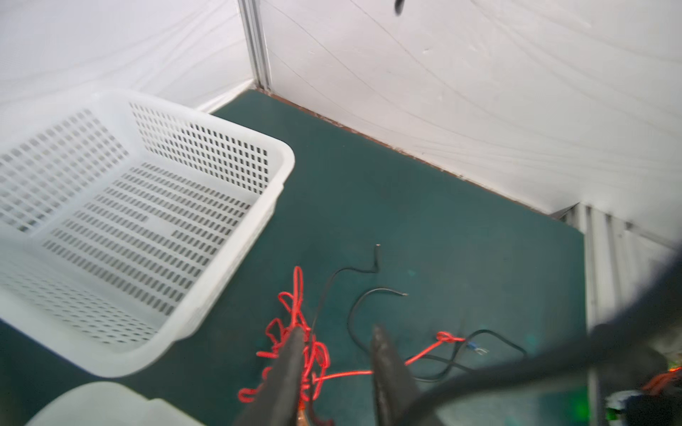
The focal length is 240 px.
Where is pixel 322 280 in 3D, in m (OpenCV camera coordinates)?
(-0.019, 0.095, 0.322)

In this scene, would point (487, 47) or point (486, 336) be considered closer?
point (486, 336)

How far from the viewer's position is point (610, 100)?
1.047ft

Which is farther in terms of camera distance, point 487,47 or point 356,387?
point 487,47

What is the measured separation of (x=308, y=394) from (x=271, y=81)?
0.690m

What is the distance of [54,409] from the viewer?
15.5cm

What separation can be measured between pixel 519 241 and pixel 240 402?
0.423m

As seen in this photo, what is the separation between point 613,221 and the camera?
39.9 centimetres

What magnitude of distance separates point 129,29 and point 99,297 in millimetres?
372

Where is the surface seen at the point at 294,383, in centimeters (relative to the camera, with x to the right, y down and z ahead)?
(-1.2, 4.6, 6.6)

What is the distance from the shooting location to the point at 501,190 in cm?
48.3

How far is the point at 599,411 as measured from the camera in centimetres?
25.1

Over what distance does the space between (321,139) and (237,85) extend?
0.283 metres

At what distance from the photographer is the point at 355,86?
1.675 feet

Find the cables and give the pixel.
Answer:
(291, 306)

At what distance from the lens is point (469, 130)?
1.451ft

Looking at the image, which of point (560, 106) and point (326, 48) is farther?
point (326, 48)

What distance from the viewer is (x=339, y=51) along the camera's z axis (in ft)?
1.578
